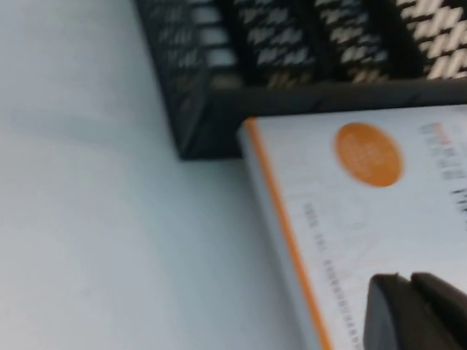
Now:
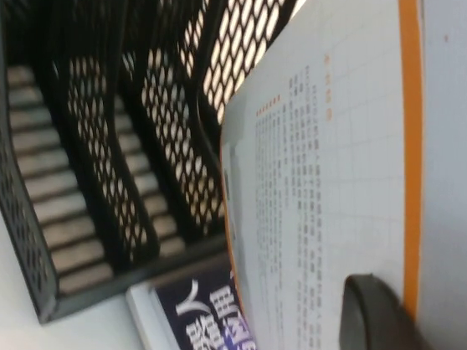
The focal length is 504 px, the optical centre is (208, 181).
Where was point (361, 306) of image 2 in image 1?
on the gripper
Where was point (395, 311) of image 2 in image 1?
on the gripper
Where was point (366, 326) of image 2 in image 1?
on the gripper
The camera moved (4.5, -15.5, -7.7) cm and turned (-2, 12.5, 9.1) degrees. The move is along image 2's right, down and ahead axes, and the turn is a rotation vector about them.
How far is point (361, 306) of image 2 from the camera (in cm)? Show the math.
Match in image 1: it moves with the camera, so can't triangulate
Depth: about 9.4 cm
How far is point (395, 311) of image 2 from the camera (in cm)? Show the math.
Match in image 1: it moves with the camera, so can't triangulate
Depth: about 9.1 cm
